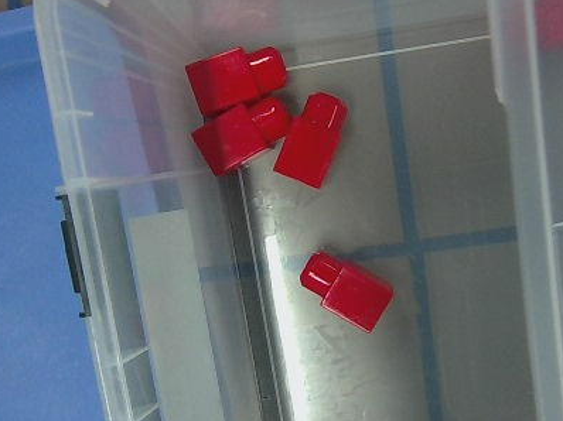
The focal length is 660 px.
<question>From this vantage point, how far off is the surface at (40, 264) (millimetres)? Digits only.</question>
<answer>463</answer>
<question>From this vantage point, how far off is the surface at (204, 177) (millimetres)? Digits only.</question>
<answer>421</answer>
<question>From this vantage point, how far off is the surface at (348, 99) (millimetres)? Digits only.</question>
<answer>435</answer>
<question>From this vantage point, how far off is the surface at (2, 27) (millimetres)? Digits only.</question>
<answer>429</answer>
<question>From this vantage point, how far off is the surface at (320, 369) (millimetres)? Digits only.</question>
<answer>449</answer>
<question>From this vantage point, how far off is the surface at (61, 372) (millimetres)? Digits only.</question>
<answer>466</answer>
